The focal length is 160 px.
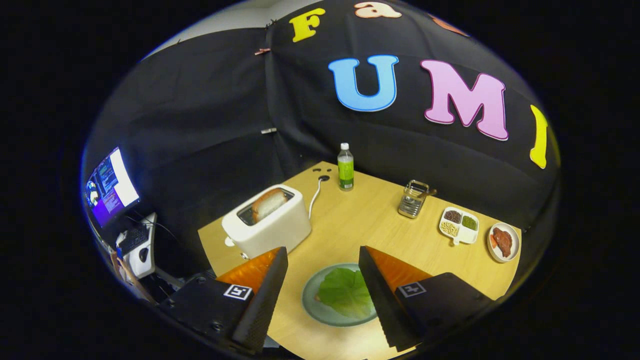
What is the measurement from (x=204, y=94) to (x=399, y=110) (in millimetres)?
1008

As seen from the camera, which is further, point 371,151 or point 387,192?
point 371,151

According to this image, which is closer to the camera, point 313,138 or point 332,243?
point 332,243

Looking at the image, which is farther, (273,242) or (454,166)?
(454,166)

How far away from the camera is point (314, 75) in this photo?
653 millimetres

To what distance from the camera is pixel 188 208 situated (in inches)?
27.89

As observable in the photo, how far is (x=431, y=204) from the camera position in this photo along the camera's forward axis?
53.1cm

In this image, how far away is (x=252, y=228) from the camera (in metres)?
0.31

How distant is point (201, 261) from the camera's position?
778 mm

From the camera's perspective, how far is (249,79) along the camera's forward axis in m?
0.75

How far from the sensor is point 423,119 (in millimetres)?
473

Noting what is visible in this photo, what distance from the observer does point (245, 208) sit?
0.37 metres

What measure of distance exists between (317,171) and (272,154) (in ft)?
1.32

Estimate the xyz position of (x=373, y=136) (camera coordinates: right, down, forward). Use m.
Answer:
(0.217, -0.252, 0.673)

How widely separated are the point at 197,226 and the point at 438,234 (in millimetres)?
1205

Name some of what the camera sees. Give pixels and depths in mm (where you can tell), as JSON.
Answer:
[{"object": "green-labelled bottle", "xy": [345, 167], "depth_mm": 617}, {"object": "round plate", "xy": [312, 308], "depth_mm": 257}, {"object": "small glass jar", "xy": [413, 199]}, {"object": "leafy greens", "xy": [344, 292]}, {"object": "toaster", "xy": [272, 227], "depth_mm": 340}, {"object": "small plate", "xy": [503, 242]}]

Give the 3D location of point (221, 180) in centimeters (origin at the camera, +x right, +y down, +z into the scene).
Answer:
(-61.8, -3.9, 84.3)

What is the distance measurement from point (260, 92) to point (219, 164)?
0.60 m
